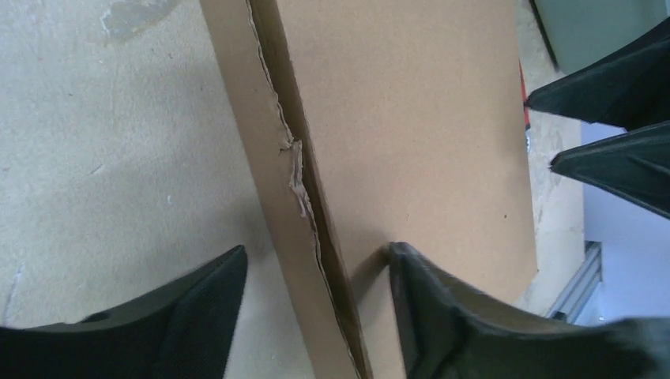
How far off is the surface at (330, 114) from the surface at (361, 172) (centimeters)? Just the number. 2.7
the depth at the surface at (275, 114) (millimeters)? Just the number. 127
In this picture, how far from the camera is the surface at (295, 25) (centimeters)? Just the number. 11.6
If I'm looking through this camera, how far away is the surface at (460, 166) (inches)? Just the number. 7.3
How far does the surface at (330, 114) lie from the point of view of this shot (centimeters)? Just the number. 12.7
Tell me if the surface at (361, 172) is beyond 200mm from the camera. no
